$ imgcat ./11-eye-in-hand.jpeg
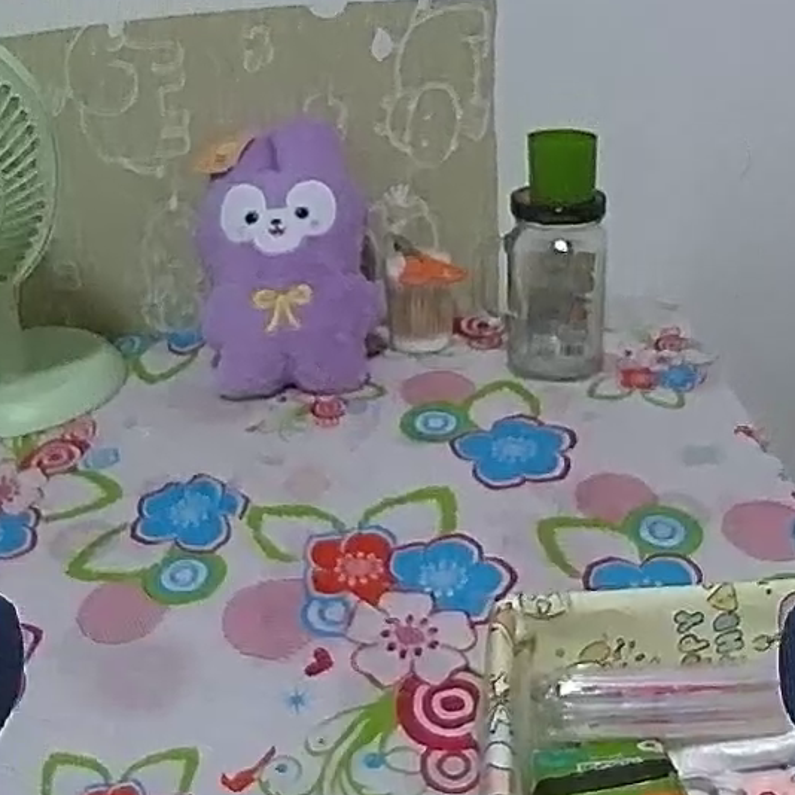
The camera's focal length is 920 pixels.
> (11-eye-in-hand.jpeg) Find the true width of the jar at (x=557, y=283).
about 7.5 centimetres
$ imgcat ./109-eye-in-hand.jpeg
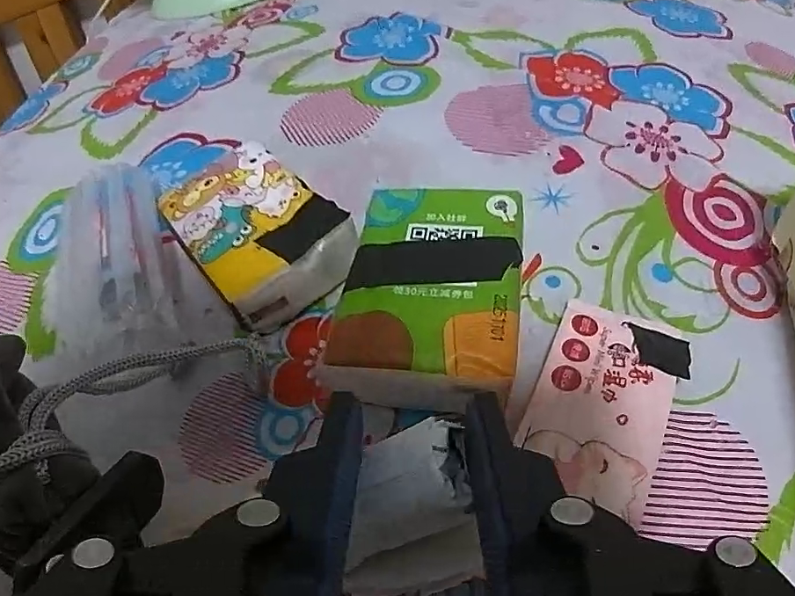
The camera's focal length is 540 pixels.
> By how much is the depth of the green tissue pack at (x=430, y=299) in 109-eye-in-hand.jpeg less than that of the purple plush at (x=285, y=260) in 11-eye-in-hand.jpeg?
54.1 centimetres
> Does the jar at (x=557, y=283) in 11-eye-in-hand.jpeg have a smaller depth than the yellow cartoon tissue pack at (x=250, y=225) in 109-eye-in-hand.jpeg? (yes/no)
no
